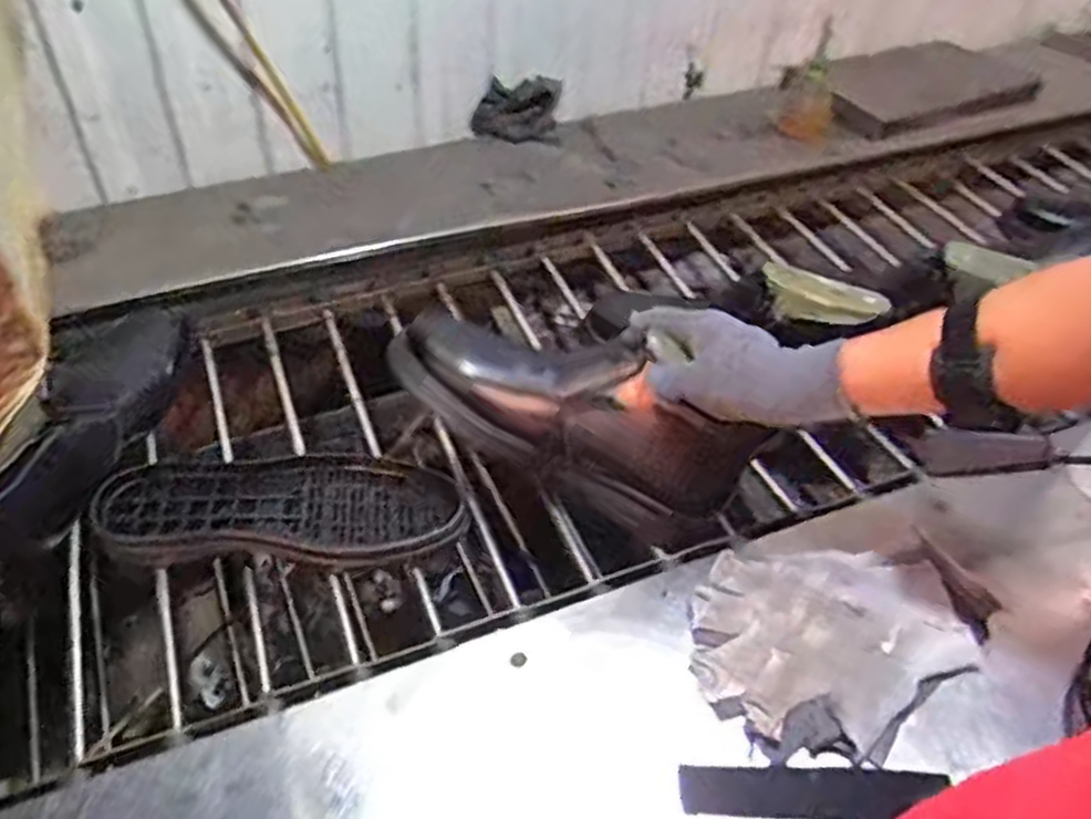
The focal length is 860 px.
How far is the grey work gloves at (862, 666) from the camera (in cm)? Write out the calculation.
Endpoints: (689, 606), (998, 606)
True size ≈ 22.1 cm
Apparent size = 998 − 689 = 309 px
Depth = focal length × true size / apparent size = 860 × 22.1 / 309 = 61.5 cm
